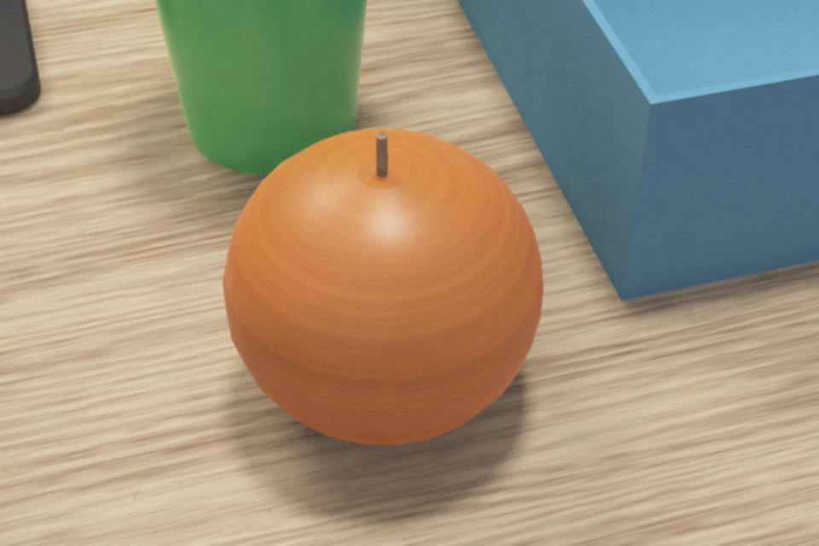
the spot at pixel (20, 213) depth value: 15.3 in
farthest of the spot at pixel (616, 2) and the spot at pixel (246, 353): the spot at pixel (616, 2)
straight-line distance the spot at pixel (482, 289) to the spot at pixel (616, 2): 7.6 in
